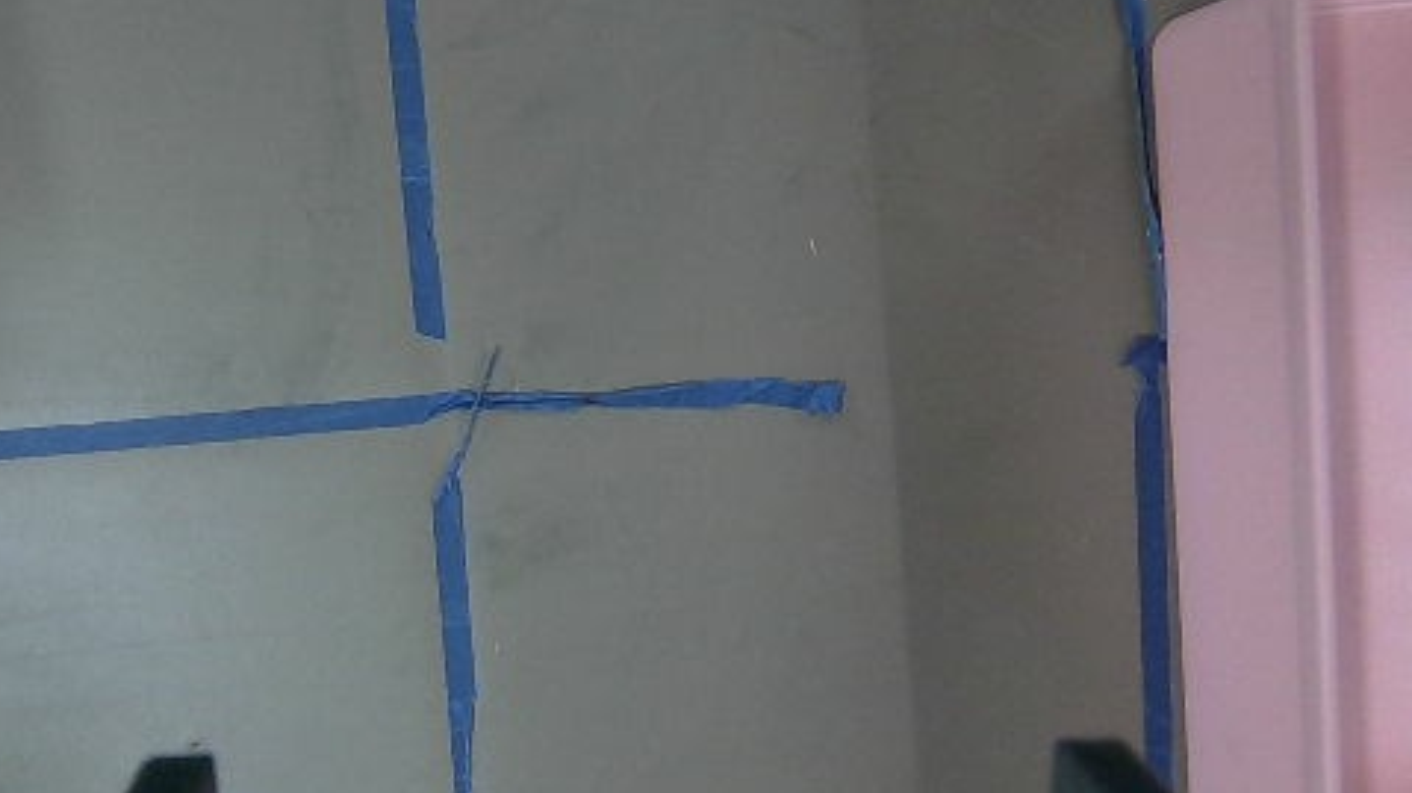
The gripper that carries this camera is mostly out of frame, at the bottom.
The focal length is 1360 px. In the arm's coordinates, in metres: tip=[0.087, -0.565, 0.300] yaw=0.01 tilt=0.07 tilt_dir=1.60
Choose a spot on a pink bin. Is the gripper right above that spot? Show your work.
Pink bin: pixel (1307, 92)
Where the gripper would land: (566, 431)
Error right in the picture: about 0.191 m
Error up in the picture: about 0.100 m
Picture right, in the arm's axes = (cos(yaw), sin(yaw)) = (cos(0.01), sin(0.01)) = (1.000, 0.010)
Picture up, in the arm's axes = (-sin(yaw), cos(yaw)) = (-0.010, 1.000)
Move = error right * picture right + error up * picture up = 0.191 * (1.000, 0.010) + 0.100 * (-0.010, 1.000) = (0.190, 0.102) m
Target = tip + move = (0.087, -0.565) + (0.190, 0.102) = (0.277, -0.463) m
Distance to move = sqrt(0.190^2 + 0.102^2) = 0.216 m
Lined up (within 0.02 m)? 0.216 >= 0.02, so no
